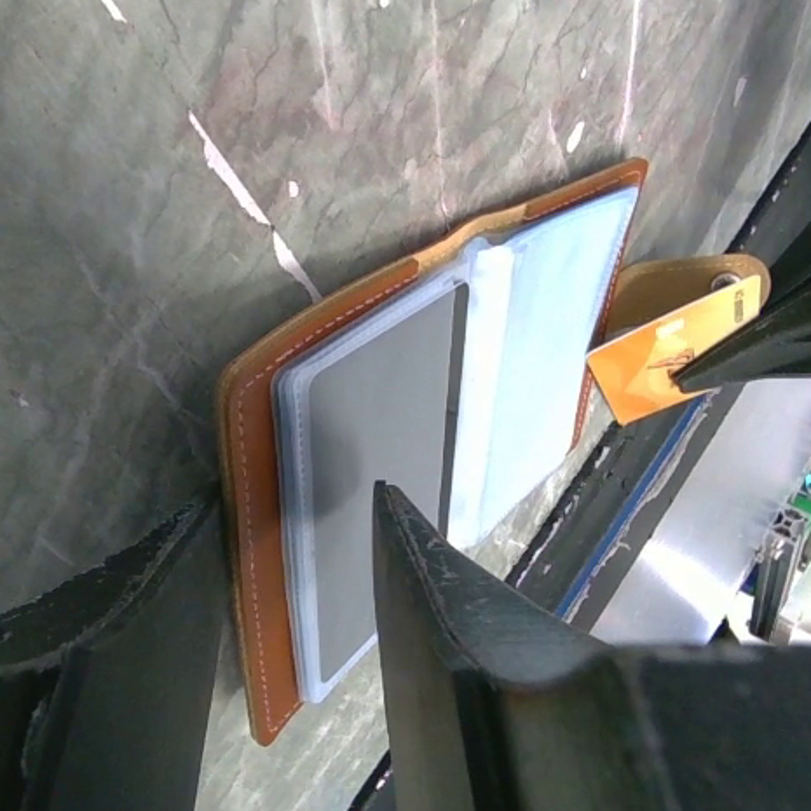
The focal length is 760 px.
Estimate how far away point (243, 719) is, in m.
0.194
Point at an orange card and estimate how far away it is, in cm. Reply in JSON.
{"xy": [632, 365], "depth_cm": 25.4}
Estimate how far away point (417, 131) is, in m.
0.152
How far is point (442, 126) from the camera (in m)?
0.156
